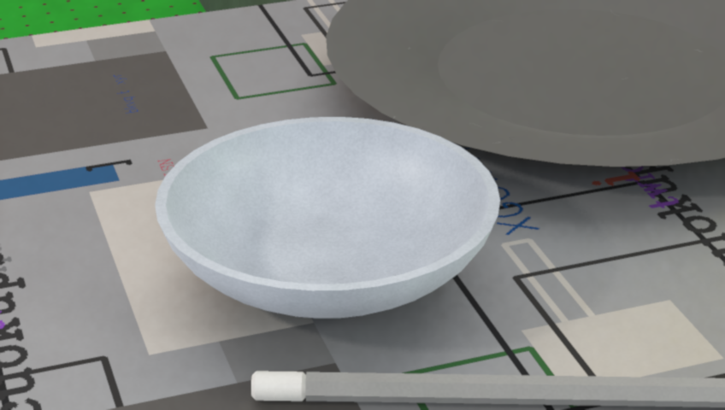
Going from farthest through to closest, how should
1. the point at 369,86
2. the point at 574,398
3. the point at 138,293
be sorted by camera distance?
1. the point at 369,86
2. the point at 138,293
3. the point at 574,398

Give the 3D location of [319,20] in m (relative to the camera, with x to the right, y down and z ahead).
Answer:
(-0.017, -0.072, 0.588)

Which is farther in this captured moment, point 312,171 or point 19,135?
point 19,135

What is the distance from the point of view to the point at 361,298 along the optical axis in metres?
0.385

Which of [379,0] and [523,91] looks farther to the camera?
[379,0]

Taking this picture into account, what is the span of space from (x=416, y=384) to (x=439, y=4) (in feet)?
0.768

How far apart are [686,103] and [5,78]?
24.2 cm

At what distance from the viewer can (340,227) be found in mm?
446

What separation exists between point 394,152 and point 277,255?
53 millimetres

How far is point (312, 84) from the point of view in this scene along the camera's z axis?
1.766 ft

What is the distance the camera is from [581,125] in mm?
502

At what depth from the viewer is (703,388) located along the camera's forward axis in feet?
1.228

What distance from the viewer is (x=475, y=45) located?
0.557 m

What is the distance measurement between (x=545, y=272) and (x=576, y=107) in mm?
99

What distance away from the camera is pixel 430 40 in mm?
556

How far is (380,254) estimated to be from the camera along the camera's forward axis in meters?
0.433

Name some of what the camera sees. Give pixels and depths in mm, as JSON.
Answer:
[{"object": "bowl", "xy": [327, 214], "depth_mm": 452}]

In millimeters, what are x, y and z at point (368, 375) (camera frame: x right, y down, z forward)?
(1, 43, 379)
